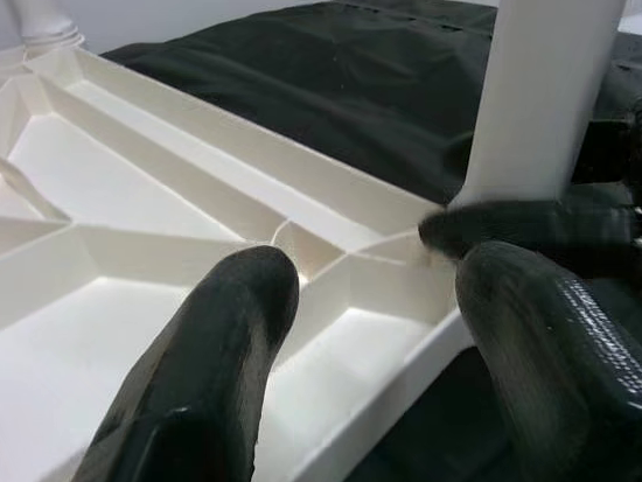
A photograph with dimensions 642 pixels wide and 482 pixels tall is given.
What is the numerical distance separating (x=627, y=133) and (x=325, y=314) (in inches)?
4.91

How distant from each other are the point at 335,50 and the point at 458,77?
0.125 meters

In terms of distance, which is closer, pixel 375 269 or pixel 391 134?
pixel 375 269

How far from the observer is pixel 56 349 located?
172 millimetres

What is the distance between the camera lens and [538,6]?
13.1 centimetres

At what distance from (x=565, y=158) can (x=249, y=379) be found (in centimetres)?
12.8

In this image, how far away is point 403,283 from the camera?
175mm

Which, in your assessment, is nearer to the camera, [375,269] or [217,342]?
[217,342]

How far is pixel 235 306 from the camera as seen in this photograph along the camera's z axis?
0.071 meters

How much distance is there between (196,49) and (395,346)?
381mm

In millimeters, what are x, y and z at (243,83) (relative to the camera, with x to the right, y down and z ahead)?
(-62, -126, 377)

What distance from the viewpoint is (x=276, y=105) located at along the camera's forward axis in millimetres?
345

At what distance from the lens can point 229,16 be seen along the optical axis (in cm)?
53.8

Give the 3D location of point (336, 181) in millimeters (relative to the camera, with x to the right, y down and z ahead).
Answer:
(7, -29, 228)

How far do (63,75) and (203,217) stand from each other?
0.214m

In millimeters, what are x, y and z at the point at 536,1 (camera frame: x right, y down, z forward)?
(61, -68, 131)

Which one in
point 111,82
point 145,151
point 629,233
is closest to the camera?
point 629,233

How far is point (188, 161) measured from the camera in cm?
24.3

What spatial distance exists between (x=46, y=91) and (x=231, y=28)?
9.12 inches

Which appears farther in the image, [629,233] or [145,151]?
[145,151]

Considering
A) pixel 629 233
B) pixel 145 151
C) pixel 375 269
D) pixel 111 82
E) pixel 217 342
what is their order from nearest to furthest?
pixel 217 342 → pixel 629 233 → pixel 375 269 → pixel 145 151 → pixel 111 82

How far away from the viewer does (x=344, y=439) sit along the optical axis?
12.8 cm

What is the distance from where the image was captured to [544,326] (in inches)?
2.59
